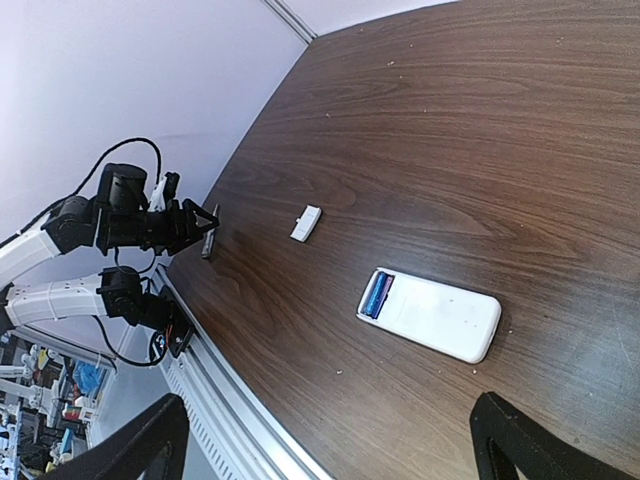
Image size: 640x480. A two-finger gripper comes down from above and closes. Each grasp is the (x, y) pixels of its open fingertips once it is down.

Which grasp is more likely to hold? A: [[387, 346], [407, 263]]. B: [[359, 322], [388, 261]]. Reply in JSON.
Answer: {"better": "A", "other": "off_balance"}

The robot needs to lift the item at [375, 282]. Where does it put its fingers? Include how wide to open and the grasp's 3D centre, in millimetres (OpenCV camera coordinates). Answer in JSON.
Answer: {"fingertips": [[409, 353], [442, 274]], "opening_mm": 76, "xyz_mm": [90, 67, 285]}

